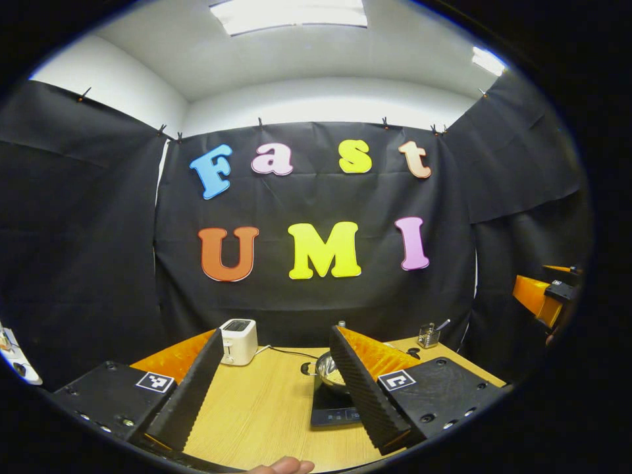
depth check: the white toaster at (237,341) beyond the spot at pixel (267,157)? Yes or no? no
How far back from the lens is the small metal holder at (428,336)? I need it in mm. 675 mm from the camera.
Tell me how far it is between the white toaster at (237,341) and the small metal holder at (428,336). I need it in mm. My estimate is 731 mm.
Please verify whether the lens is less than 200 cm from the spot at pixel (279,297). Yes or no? yes
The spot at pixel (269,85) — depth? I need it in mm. I'd estimate 1832 mm.
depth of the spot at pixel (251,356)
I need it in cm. The camera is 64.4 cm from the spot at pixel (251,356).
